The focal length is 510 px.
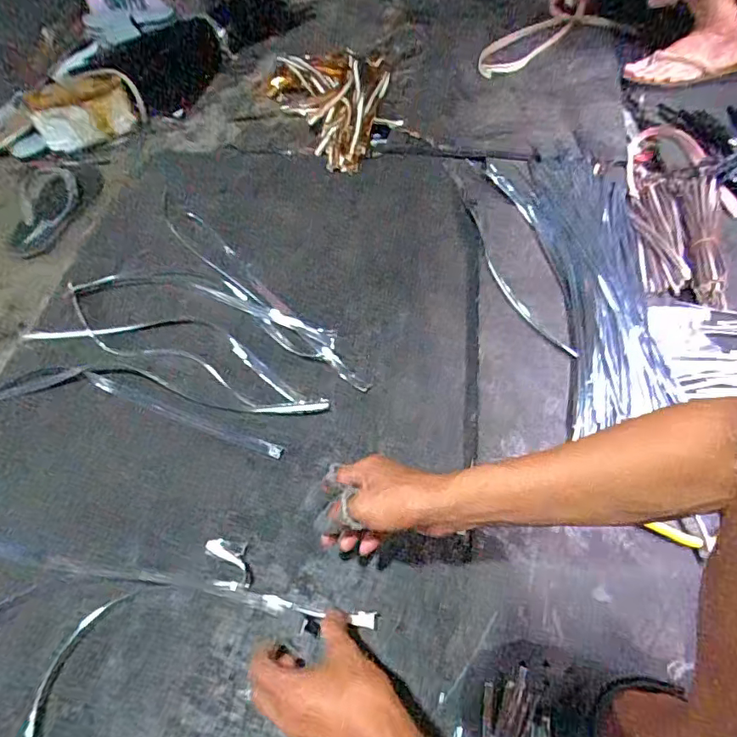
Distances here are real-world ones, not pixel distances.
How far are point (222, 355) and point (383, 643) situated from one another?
421 millimetres

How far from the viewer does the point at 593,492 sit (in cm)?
39.5

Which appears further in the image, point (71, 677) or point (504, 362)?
point (504, 362)

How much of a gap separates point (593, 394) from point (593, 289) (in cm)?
17.7

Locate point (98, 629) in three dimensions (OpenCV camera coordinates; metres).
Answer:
(-0.283, 0.274, 0.540)

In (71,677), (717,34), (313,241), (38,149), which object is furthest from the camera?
(38,149)

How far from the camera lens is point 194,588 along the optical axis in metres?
0.56

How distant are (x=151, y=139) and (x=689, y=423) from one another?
3.689 ft

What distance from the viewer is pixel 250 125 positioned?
1.10 meters

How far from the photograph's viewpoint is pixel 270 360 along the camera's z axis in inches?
28.10

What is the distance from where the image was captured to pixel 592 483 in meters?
0.39

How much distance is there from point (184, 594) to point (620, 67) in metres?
1.22

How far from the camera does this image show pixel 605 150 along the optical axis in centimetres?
90.6

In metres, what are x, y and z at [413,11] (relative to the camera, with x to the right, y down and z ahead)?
(0.125, -1.001, 1.444)

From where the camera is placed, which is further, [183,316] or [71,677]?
[183,316]

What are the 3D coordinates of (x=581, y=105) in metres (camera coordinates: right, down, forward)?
(0.415, -0.513, 1.005)

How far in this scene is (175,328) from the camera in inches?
29.68

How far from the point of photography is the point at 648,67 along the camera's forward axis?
1030 mm

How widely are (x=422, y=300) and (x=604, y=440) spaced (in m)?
0.40

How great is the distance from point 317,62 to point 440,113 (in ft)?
1.02

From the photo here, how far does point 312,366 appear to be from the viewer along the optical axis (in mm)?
702

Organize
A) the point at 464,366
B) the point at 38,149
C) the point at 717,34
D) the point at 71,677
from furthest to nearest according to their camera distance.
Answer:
the point at 38,149
the point at 717,34
the point at 464,366
the point at 71,677
